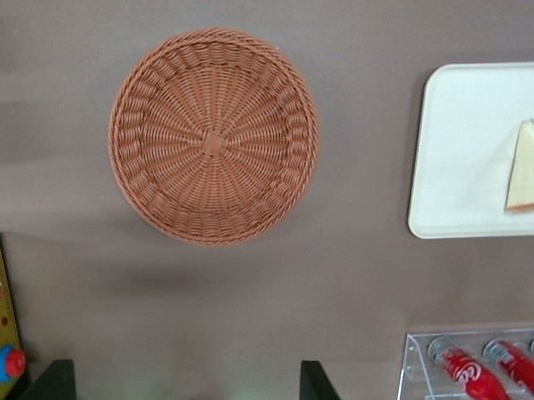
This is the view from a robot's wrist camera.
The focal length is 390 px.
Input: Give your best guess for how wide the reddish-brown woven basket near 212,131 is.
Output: 11.4 inches
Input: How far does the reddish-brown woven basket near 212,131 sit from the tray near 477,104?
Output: 16.0 inches
